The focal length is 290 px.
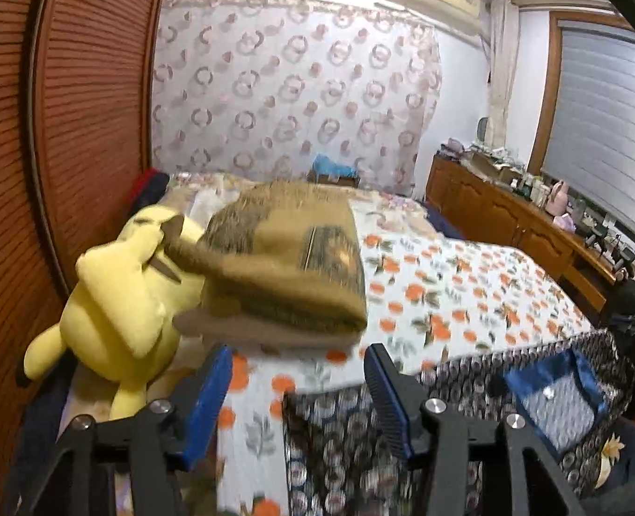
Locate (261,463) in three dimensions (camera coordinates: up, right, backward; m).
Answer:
(-0.149, -0.039, -0.168)

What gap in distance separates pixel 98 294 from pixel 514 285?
708mm

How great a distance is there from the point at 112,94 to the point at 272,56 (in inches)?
55.21

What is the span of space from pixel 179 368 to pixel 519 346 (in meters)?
0.567

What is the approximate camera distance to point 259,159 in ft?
6.751

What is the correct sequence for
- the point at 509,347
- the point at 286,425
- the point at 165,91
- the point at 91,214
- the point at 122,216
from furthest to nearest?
1. the point at 165,91
2. the point at 122,216
3. the point at 91,214
4. the point at 509,347
5. the point at 286,425

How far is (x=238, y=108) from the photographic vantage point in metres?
1.817

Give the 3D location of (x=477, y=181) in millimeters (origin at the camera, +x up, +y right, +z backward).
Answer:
(557, 1150, -1785)

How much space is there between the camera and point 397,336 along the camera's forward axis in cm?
30.4

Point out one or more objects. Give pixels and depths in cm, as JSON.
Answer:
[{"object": "yellow plush toy", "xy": [124, 301], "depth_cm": 35.3}, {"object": "patterned shirt", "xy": [341, 448], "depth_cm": 17.2}]

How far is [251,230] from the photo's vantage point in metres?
0.320

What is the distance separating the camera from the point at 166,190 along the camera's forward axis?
1118 mm

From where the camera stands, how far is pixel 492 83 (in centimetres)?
172.2

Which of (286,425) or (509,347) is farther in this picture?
(509,347)

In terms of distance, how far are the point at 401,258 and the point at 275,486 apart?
14.89 inches

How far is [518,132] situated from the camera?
1.705 m

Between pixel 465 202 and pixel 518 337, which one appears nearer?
pixel 518 337

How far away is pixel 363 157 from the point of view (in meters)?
2.187
